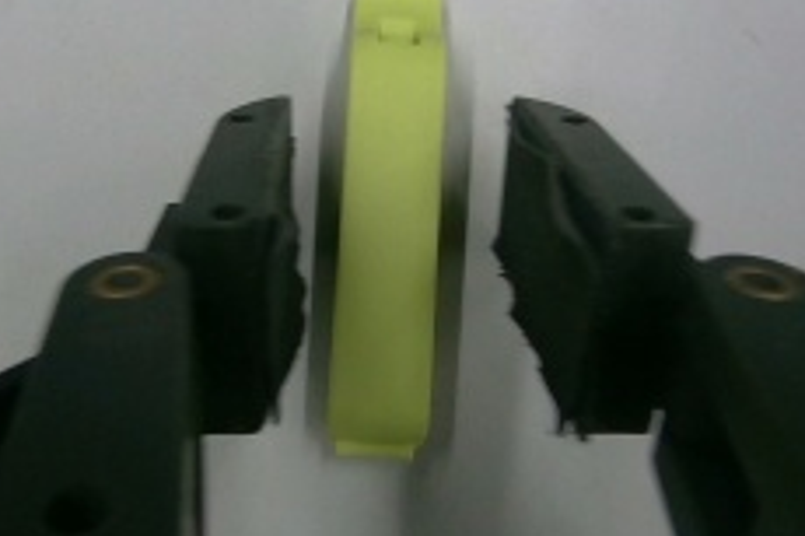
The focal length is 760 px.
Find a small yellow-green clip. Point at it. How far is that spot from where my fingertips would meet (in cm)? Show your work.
Where the fingertips would meet: at (419, 236), depth: about 11.2 cm
Small yellow-green clip: at (397, 43), depth: about 9.3 cm
Forward = object depth - fingertip depth = 9.3 - 11.2 = -1.9 cm
Right of the fingertips: about -0.4 cm
Down from the fingertips: about -2.5 cm
Distance = sqrt(forward^2 + right^2 + down^2) = sqrt((-1.9)^2 + (-0.4)^2 + (-2.5)^2) = 3.2 cm
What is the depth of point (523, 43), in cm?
11.4
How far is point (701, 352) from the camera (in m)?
0.07
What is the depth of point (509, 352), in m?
0.11
